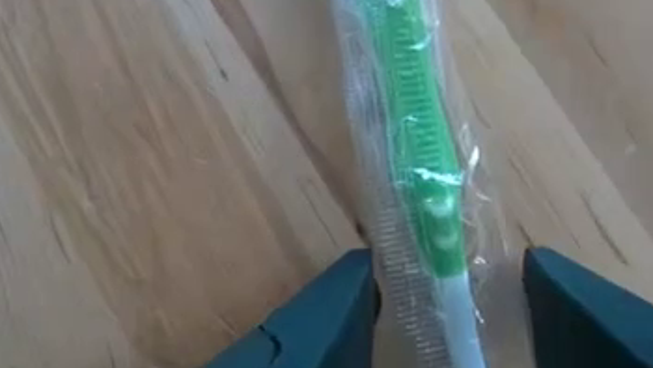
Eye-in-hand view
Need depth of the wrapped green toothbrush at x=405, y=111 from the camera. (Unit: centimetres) 9.8 cm
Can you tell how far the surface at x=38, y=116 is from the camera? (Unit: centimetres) 10.4 cm
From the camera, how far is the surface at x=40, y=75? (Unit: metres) 0.105 m
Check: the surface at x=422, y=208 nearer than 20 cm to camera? yes
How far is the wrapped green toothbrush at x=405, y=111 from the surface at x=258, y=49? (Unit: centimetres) 2.8 cm
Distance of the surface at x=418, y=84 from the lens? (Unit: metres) 0.097 m
